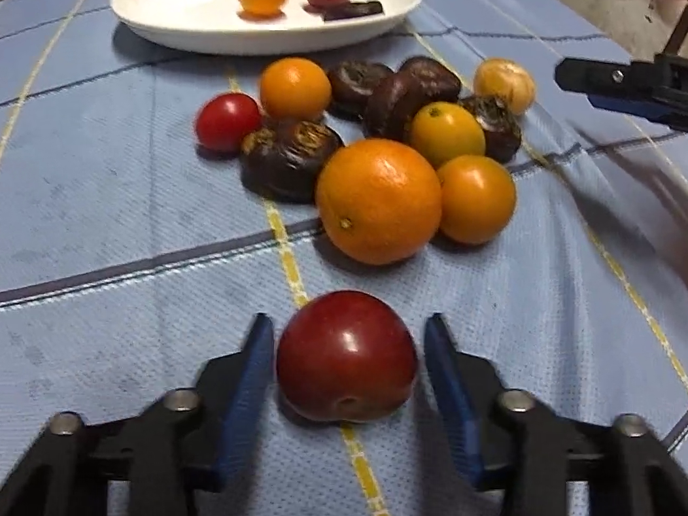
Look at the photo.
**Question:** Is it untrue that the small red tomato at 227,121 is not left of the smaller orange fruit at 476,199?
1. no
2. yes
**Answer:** 2.

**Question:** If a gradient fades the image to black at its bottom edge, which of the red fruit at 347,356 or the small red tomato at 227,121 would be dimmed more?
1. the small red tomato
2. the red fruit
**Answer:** 2.

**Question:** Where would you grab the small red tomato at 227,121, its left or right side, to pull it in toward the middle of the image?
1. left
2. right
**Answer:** 2.

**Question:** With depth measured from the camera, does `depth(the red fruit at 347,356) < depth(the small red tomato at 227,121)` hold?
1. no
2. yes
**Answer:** 2.

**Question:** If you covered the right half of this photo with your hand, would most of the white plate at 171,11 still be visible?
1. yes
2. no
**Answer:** 1.

